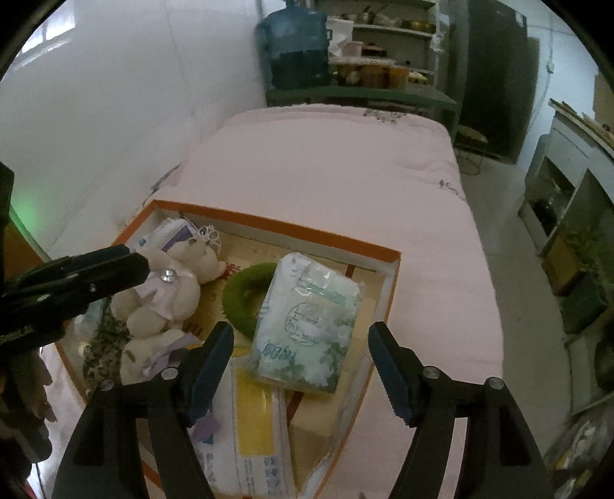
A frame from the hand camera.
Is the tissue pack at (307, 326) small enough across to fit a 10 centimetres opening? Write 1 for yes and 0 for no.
1

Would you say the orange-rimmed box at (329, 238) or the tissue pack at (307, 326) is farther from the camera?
the orange-rimmed box

